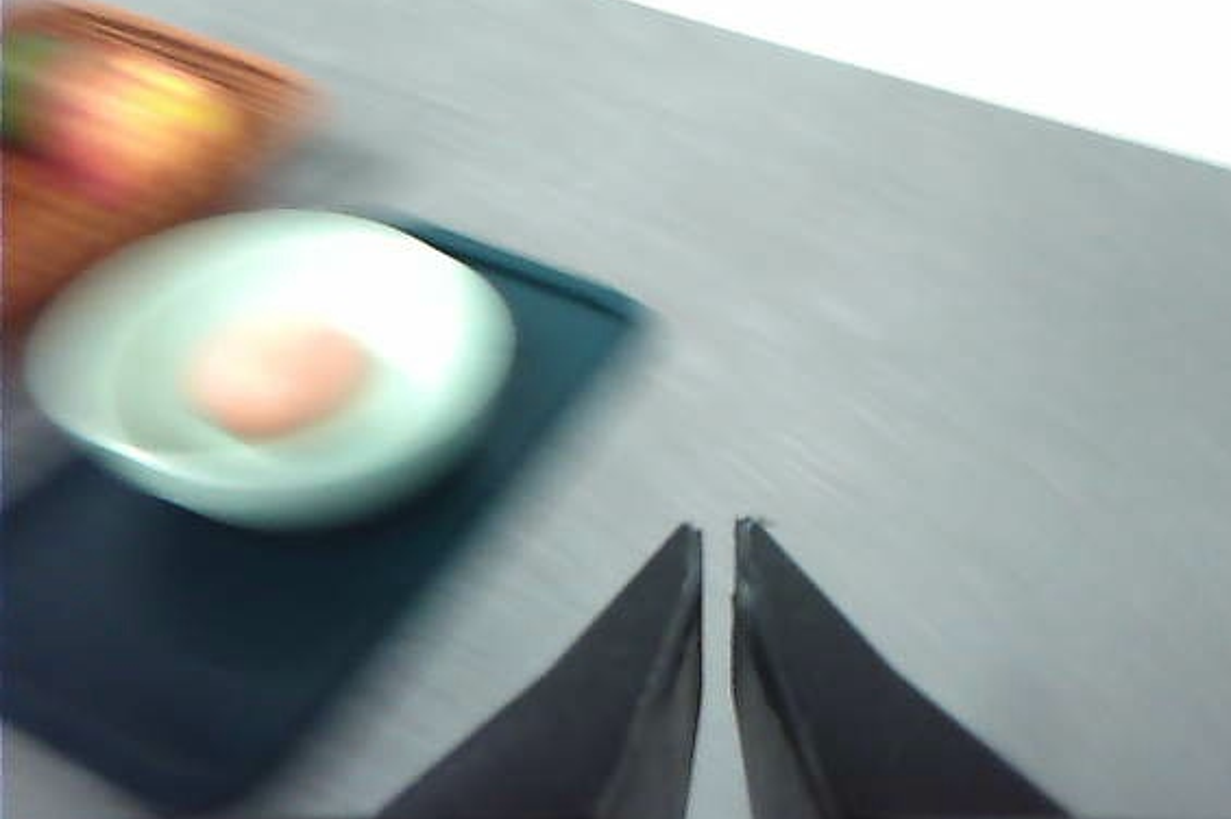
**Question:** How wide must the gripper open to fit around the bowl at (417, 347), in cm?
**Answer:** 12.6 cm

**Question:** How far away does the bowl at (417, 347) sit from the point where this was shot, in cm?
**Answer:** 36.5 cm

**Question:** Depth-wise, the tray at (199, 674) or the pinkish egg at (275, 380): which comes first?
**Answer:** The tray

